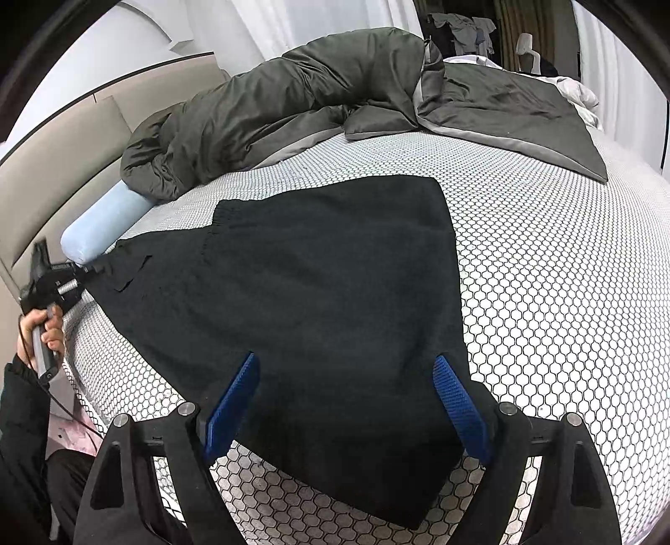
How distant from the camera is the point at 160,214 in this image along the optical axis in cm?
55.5

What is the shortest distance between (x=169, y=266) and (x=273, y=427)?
0.907 feet

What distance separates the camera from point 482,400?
73mm

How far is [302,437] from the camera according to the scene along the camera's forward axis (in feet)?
0.42

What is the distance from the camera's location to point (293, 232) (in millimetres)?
259

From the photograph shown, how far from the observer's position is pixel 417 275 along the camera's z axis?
186mm

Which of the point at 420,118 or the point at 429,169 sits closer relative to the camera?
the point at 429,169

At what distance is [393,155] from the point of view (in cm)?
42.0

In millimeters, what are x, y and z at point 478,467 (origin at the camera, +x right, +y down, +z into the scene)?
(75, 97, 100)

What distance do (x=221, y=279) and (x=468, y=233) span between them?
250mm

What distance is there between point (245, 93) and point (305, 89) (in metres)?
0.17

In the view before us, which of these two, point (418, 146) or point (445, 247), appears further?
point (418, 146)

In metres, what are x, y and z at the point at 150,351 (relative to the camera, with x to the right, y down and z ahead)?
(-0.191, 0.063, 0.202)

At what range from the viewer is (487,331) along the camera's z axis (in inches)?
6.08

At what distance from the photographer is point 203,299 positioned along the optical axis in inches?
9.02

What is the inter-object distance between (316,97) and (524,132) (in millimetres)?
537

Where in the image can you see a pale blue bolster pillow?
[105, 218]

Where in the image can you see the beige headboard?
[55,168]

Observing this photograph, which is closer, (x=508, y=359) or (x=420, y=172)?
(x=508, y=359)

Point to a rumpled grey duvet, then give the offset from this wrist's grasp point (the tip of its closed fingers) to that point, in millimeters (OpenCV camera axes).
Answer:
(293, 97), offset (-129, -551, 420)

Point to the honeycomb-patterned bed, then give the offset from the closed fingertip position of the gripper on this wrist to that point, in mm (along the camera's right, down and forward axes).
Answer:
(545, 273), offset (172, -49, 39)
